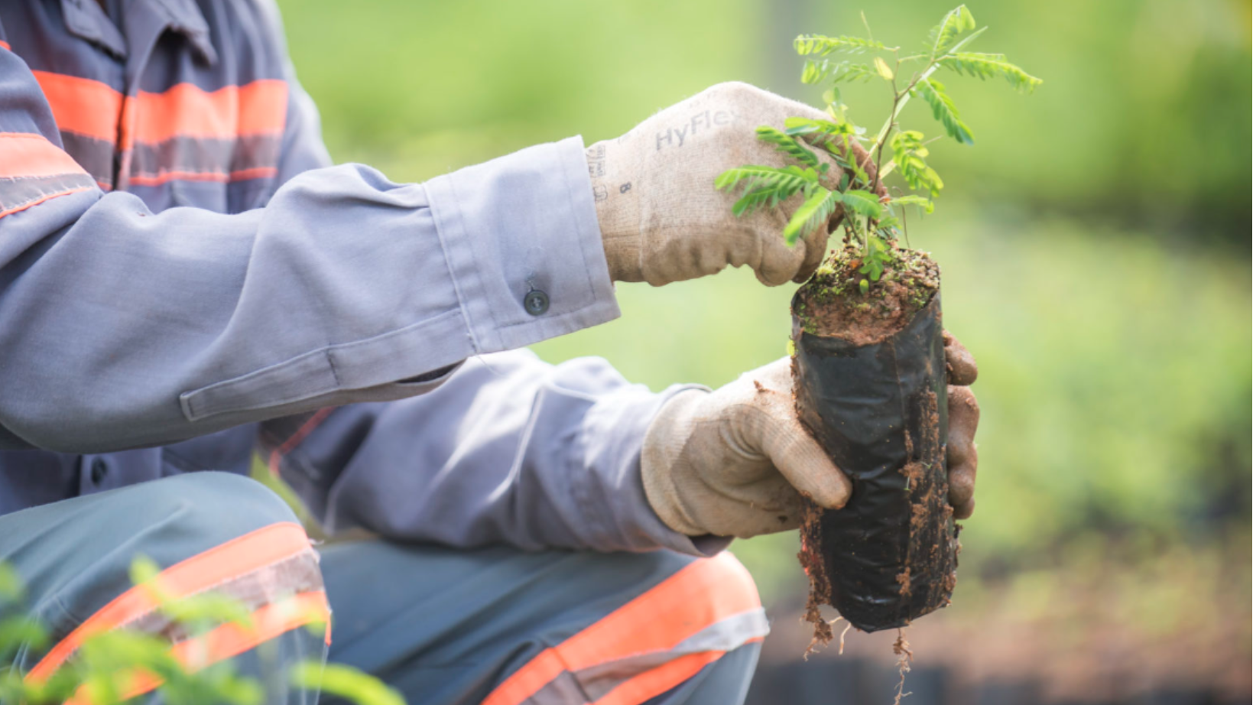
Query: Quick check: width of the beige work glove located at (774, 453)? Answer in cm.
Result: 9.6cm.
Query: Give the depth of the beige work glove located at (774, 453) relative to the camera. Answer in cm.
Result: 78.7cm.
